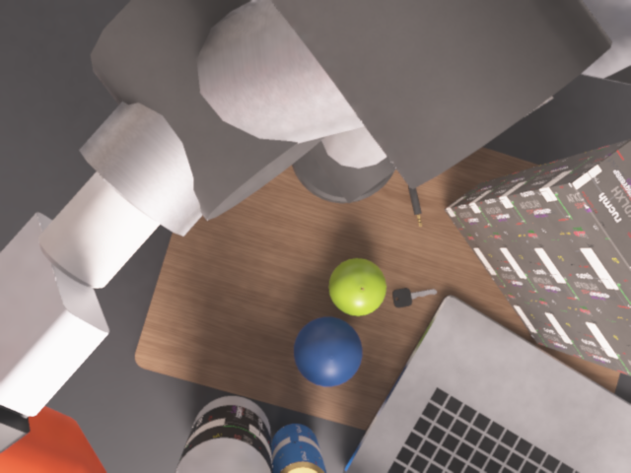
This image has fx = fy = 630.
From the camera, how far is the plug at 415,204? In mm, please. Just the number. 715
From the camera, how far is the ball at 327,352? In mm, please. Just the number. 638
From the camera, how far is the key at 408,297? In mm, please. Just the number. 717
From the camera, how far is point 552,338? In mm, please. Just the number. 671
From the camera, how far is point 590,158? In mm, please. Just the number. 461
